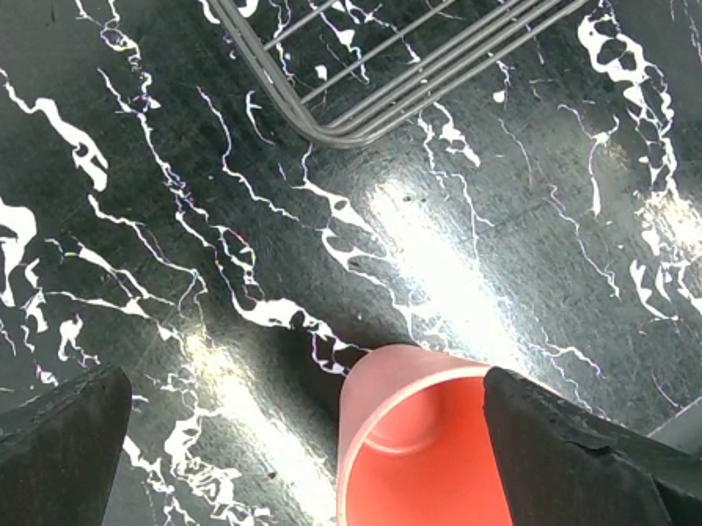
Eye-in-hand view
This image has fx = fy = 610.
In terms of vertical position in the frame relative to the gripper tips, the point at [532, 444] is further down.
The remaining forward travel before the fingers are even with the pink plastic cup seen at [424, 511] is 2cm.
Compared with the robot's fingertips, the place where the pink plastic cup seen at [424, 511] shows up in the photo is lower.
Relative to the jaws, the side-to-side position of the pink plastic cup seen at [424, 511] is 5cm to the right.
